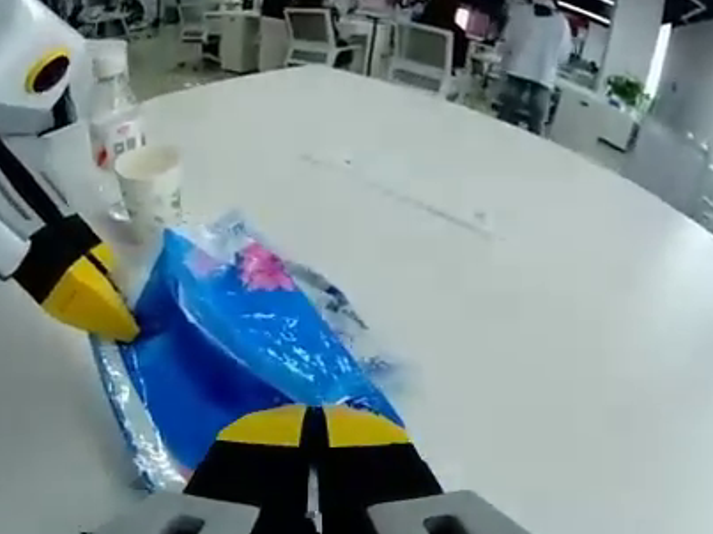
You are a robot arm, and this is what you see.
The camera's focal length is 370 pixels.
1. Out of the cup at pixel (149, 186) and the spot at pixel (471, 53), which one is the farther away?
The spot at pixel (471, 53).
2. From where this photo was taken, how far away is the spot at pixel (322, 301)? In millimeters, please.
300 mm.
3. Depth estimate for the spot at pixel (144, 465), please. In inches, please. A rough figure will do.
5 in.
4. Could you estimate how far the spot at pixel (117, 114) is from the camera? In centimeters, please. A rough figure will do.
27 cm.
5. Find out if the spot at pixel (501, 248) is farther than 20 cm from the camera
Yes.
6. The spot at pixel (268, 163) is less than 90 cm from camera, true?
Yes.
